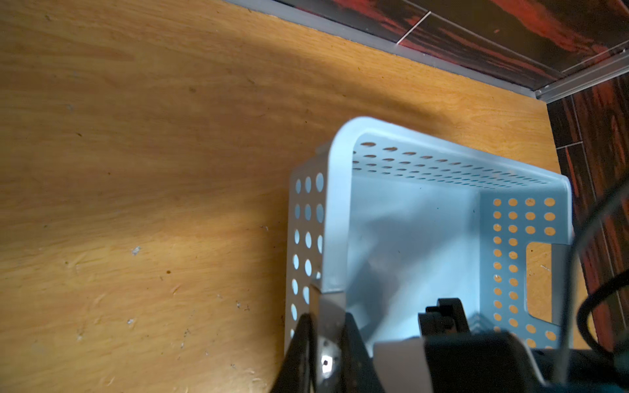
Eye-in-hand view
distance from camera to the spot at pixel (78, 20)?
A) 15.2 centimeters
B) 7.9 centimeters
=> A
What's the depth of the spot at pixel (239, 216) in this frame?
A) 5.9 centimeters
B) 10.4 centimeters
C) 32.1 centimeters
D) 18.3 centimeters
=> D
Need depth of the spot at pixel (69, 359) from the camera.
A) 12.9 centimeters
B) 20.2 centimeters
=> A
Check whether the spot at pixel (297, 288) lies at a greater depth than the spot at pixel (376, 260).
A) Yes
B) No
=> B
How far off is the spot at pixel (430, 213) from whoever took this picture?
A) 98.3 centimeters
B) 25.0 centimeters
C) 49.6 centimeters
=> B
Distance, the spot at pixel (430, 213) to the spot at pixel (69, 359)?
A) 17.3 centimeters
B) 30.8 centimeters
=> B
